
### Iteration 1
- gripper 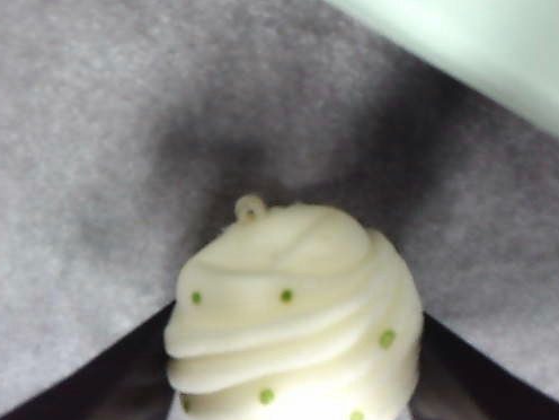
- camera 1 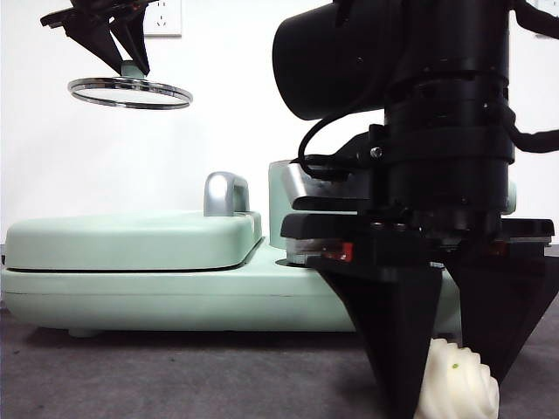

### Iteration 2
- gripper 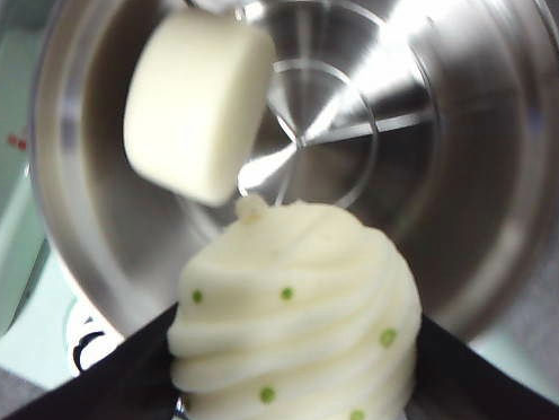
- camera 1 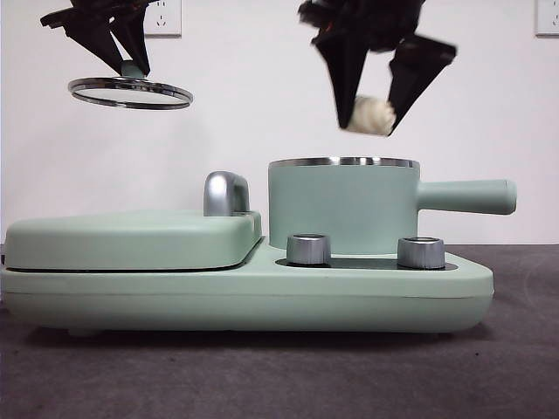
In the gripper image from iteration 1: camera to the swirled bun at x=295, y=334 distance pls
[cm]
9.1 cm.
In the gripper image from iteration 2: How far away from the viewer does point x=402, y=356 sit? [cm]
9.7 cm.
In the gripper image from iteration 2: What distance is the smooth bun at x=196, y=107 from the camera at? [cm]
15.3 cm.
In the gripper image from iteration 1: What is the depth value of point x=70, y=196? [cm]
11.5 cm.
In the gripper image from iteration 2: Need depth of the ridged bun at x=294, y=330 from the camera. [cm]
9.1 cm.
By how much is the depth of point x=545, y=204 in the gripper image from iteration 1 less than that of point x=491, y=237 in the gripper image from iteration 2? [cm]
4.9 cm.
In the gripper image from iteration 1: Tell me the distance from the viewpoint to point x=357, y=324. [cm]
9.3 cm.
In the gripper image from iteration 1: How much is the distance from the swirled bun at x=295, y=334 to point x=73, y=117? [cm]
6.5 cm.
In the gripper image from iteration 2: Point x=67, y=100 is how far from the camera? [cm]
14.8 cm.
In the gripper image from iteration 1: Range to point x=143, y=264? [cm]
12.2 cm.
